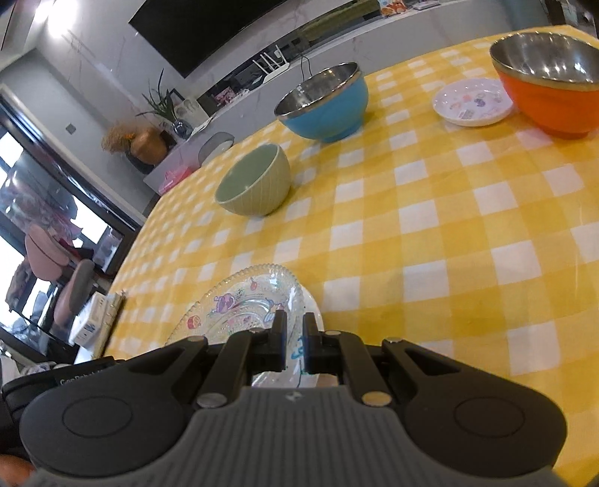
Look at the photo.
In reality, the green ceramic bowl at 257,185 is 8.4 cm wide.
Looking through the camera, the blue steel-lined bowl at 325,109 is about 27.3 cm away.
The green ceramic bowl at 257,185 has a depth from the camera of 26.9 cm.
